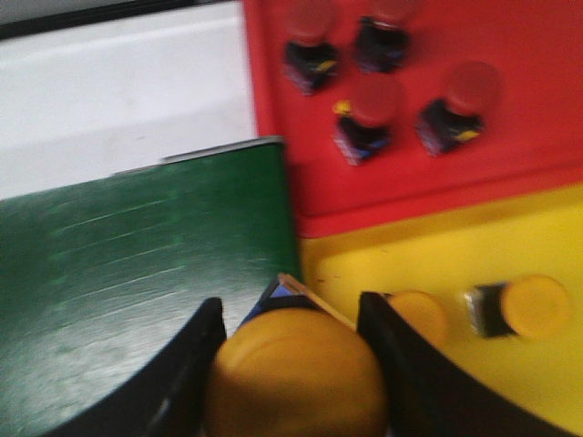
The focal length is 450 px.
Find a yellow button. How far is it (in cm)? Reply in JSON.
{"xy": [535, 304], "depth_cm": 25.5}
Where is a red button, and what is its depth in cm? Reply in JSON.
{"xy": [475, 82], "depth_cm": 28.9}
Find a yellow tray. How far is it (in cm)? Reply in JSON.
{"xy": [440, 254], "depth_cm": 33.5}
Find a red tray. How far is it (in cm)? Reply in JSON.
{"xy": [529, 150], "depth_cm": 35.5}
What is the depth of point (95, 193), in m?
0.288
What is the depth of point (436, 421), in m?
0.063
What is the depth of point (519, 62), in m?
0.376
